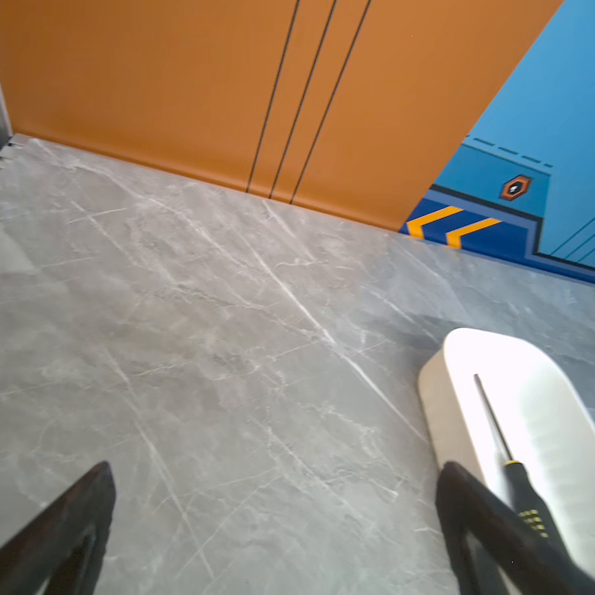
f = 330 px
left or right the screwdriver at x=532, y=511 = Right.
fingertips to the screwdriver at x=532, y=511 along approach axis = 13.0 cm.
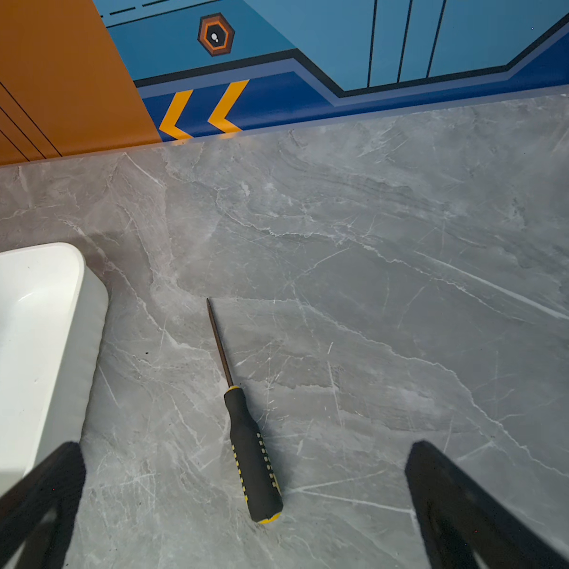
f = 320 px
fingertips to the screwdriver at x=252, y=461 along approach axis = 9.6 cm.
